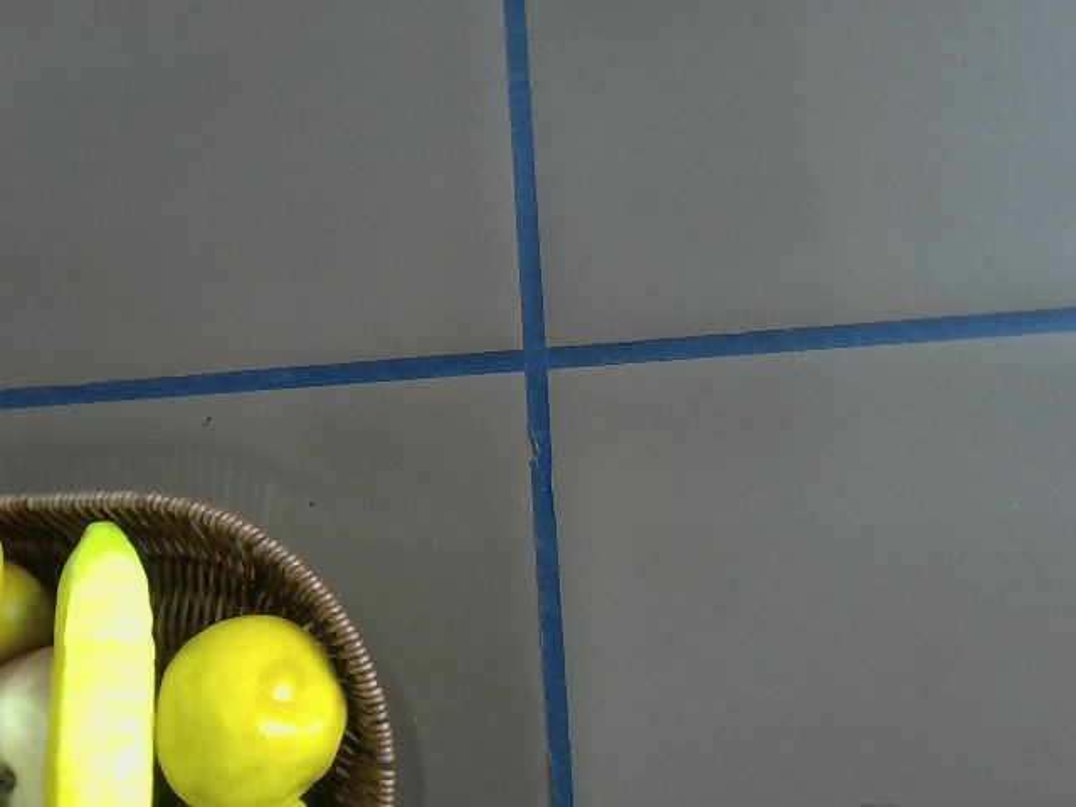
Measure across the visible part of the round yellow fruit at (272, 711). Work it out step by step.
Actual size ≈ 7.0 cm
Endpoints: (157, 711), (347, 711)
Size in the image = 347 - 157 = 190 px
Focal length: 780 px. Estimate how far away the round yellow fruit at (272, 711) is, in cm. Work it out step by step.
Distance from the camera = focal length × actual size / size in the image = 780 × 7.0 / 190 = 28.7 cm
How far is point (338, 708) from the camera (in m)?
0.308
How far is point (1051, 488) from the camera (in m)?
0.327
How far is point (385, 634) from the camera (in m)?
0.356
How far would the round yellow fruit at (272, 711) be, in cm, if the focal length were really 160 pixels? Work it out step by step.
Distance from the camera = focal length × actual size / size in the image = 160 × 7.0 / 190 = 5.9 cm
